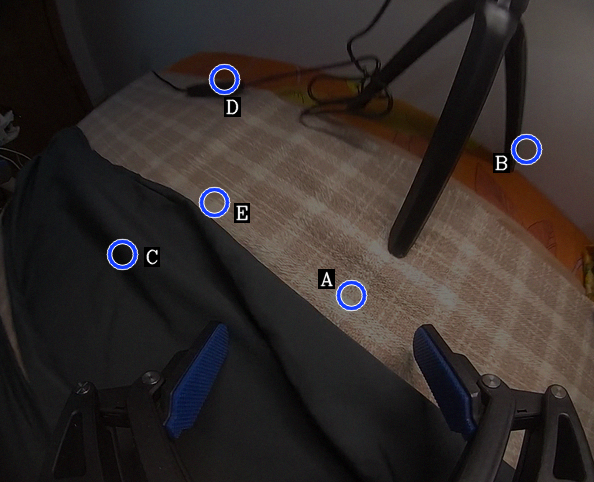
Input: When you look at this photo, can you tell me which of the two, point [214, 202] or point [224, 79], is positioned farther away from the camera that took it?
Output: point [224, 79]
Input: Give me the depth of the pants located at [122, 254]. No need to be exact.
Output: about 136 mm
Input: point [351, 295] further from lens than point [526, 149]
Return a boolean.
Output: false
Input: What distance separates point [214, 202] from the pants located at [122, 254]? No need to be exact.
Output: about 67 mm
